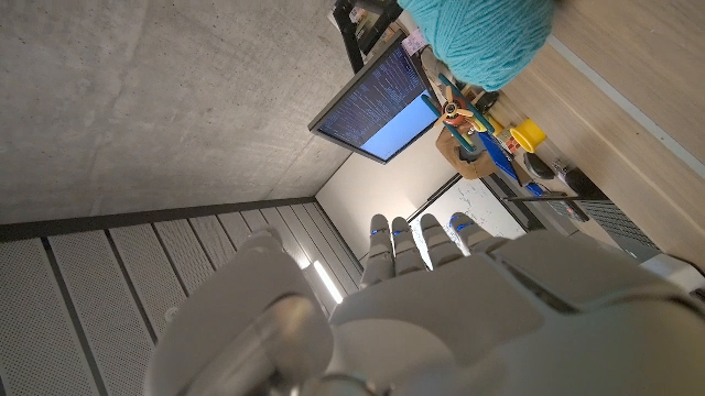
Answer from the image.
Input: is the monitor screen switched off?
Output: No, the screen is lit up.
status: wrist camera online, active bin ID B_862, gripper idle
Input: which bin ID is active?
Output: B_862
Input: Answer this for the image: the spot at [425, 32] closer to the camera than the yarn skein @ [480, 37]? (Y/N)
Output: N.
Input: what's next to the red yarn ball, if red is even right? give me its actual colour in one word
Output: Turquoise
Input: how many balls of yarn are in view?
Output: just one
